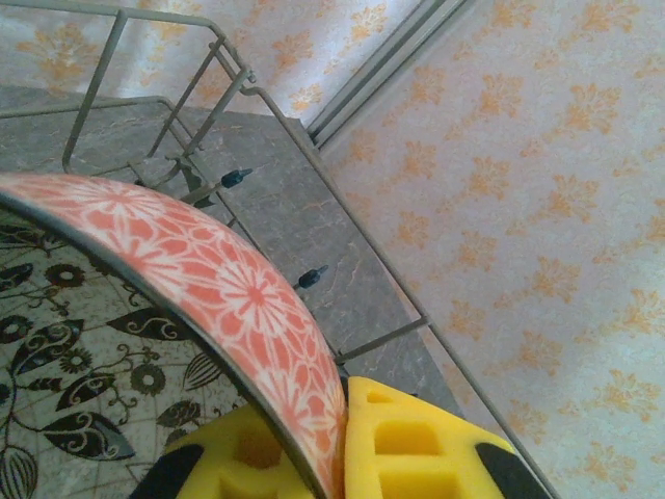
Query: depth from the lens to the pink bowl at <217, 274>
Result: 2.4 in
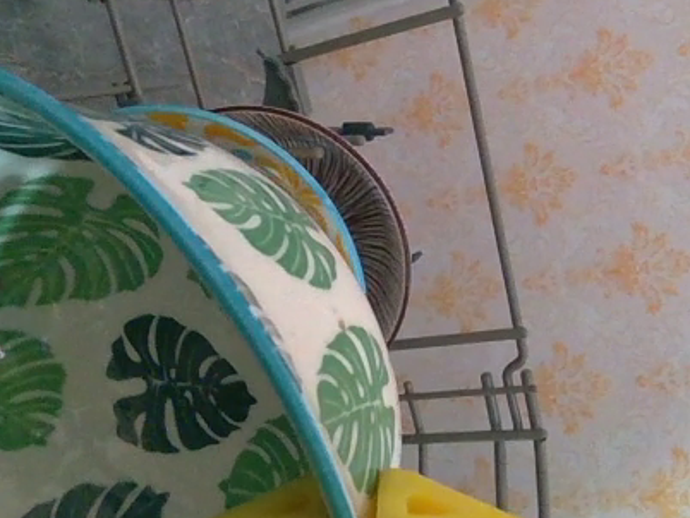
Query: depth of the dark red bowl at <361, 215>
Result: 9.2 in
